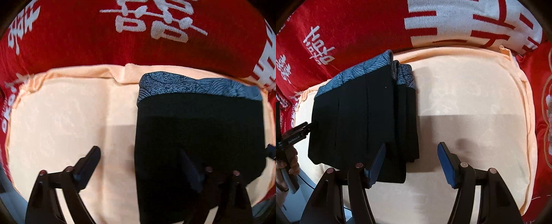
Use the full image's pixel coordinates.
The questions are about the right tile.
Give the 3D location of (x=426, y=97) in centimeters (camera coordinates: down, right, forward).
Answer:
(-3.7, 2.7, 19.2)

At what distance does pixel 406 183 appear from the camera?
0.167 m

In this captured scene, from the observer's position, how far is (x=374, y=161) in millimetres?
82

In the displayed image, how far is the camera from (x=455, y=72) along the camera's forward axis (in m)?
0.185

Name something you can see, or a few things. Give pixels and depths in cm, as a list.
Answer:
- peach cushion (474,96): 16.8 cm

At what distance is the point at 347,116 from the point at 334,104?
0.052m

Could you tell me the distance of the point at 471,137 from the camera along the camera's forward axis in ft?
0.515

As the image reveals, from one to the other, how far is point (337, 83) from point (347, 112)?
0.255ft

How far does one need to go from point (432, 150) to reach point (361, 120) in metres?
0.122

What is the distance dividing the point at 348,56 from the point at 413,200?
14.54 inches

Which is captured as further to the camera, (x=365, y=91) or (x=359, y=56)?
(x=359, y=56)

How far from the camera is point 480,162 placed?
0.467 ft

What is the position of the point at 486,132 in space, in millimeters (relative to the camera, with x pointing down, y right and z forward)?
(26, 131, 151)

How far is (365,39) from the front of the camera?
0.166m

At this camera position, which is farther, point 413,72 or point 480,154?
point 413,72

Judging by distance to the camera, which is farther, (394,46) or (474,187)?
(394,46)

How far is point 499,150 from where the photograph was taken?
13.5 cm

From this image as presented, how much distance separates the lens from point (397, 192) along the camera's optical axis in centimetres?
16.7
